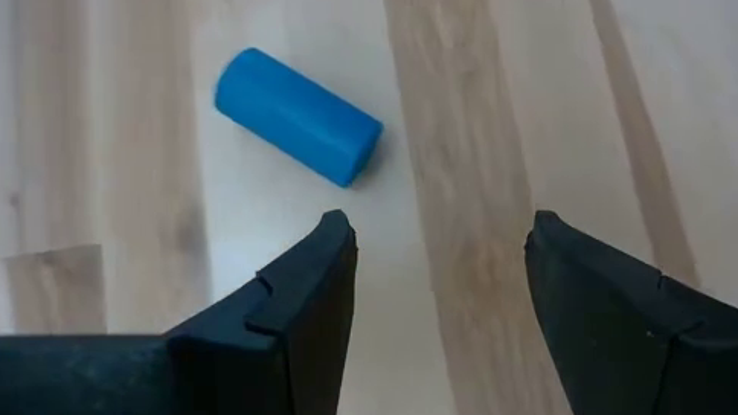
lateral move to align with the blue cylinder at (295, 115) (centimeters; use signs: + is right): -5
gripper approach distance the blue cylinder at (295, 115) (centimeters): 8
